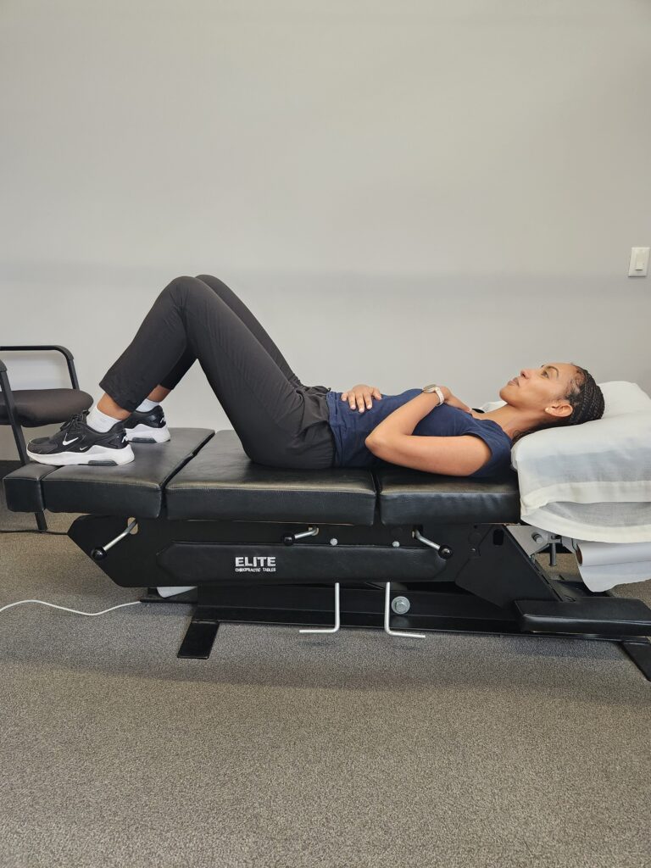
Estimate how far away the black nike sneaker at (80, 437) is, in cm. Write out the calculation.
Edge pixels: (26, 449), (131, 446)
Actual span across the line of sight ≈ 27.3 cm
Span in the image = √((131 − 26)² + (449 − 446)²) = 105 px
Focal length ≈ 580 px
Distance = focal length × actual span / span in the image = 580 × 27.3 / 105 = 150.8 cm
